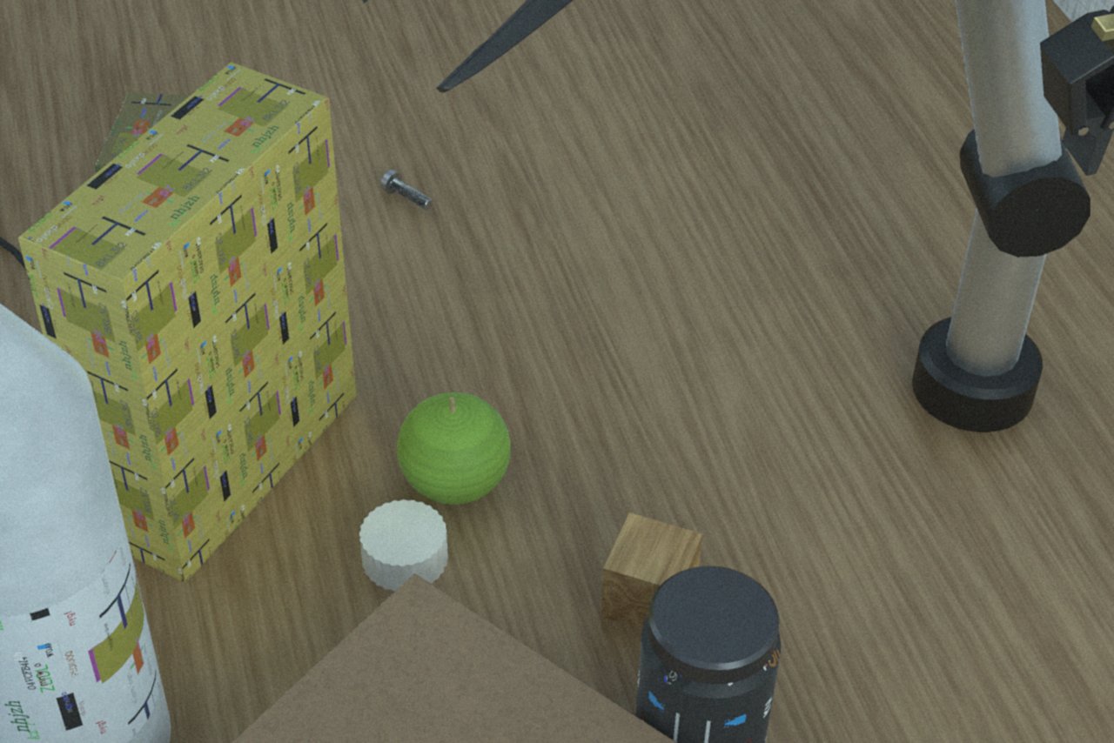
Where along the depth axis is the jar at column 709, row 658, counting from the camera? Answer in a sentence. I'd estimate 0.808 m.
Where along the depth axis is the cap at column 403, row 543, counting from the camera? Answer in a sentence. I'd estimate 0.952 m.
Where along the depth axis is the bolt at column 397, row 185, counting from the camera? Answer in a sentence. I'd estimate 1.185 m.
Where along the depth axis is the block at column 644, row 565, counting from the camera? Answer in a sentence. I'd estimate 0.919 m.
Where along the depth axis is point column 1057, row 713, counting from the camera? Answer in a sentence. I'd estimate 0.906 m.
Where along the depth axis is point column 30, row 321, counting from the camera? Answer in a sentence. I'd estimate 1.102 m.
